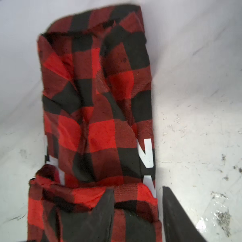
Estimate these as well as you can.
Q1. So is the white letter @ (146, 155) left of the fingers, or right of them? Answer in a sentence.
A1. To grasp the white letter @ (146, 155), the jaws have to slide right.

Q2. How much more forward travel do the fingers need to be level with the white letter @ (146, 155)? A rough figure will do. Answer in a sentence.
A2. The fingertips would draw level with the white letter @ (146, 155) after a forward move of 8 centimeters.

